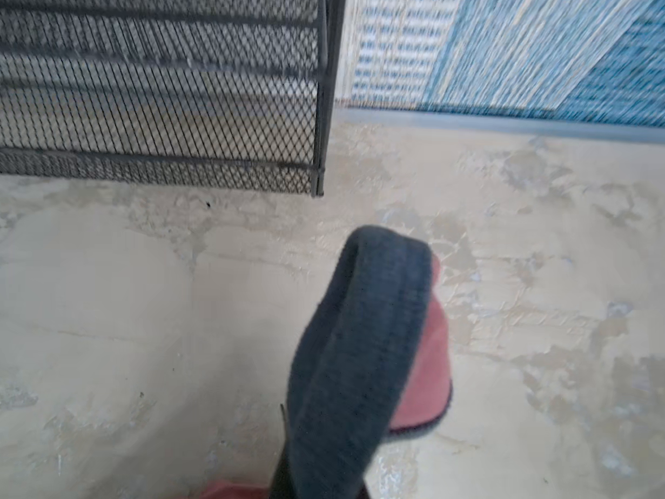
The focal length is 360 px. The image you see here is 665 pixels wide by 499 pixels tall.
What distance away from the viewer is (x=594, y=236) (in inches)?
12.21

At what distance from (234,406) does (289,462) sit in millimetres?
208

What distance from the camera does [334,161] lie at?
314 mm

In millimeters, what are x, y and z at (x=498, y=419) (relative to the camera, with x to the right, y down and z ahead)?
(118, 113, 269)

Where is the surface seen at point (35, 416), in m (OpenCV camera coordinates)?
(-0.207, 0.109, 0.249)

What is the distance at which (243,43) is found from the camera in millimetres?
249

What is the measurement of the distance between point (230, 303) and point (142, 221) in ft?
0.321

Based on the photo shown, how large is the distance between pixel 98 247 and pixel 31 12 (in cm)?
16.2

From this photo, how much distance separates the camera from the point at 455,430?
0.870ft

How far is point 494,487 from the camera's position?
0.258 metres

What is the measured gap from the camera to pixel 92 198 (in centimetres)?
29.2

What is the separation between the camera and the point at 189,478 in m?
0.246

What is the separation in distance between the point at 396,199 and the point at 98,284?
24.5cm

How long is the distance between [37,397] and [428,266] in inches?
11.93

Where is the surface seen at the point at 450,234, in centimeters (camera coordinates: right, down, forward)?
(9.6, -1.2, 30.3)

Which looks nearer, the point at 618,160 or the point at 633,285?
the point at 633,285

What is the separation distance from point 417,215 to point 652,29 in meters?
0.212

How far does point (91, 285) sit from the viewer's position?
0.900 feet

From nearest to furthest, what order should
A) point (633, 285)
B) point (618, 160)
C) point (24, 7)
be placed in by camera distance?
point (24, 7), point (633, 285), point (618, 160)

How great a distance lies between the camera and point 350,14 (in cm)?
26.4

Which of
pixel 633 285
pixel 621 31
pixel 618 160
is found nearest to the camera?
pixel 621 31

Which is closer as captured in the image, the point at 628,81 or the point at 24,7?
the point at 24,7
